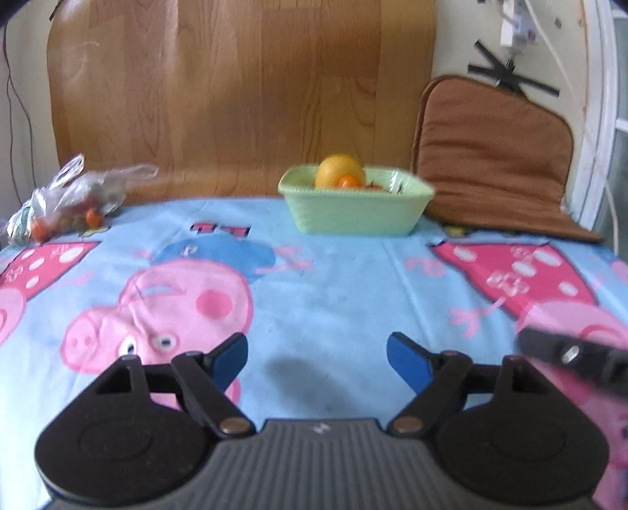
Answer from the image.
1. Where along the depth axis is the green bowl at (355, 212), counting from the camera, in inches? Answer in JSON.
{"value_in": 11.3}
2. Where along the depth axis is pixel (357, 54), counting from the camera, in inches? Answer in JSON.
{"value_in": 13.6}
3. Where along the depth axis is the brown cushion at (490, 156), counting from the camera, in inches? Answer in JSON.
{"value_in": 16.6}
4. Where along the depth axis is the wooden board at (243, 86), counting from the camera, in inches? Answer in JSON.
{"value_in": 14.8}
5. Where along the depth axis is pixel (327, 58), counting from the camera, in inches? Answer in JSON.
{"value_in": 13.8}
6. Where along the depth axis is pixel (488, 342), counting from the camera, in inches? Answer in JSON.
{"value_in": 6.8}
